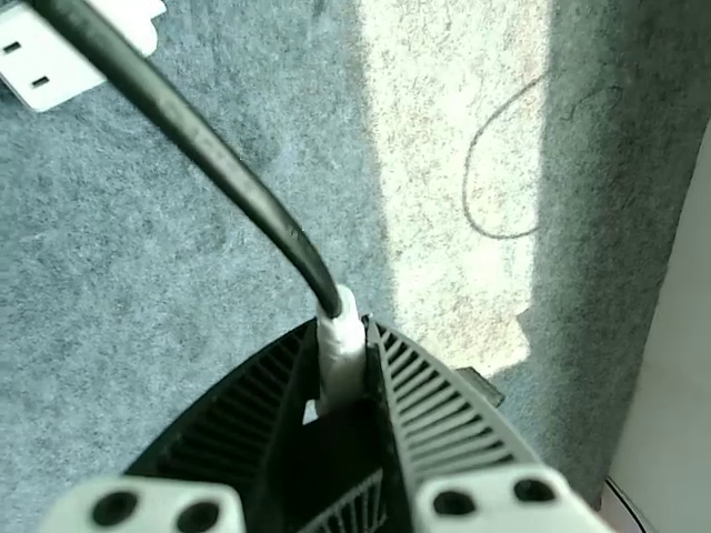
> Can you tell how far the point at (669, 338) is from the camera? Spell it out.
Four hundred seventy-five millimetres
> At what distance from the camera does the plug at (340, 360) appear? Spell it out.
One hundred eighteen millimetres
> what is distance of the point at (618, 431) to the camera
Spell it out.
Five hundred ninety-three millimetres
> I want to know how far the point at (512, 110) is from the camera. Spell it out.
Two hundred eighty-four millimetres
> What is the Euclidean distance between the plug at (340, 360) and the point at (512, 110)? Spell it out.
Two hundred twenty millimetres
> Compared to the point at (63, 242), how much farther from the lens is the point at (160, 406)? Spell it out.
Seventy millimetres
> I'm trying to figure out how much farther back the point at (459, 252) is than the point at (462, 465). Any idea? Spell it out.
Two hundred forty-four millimetres
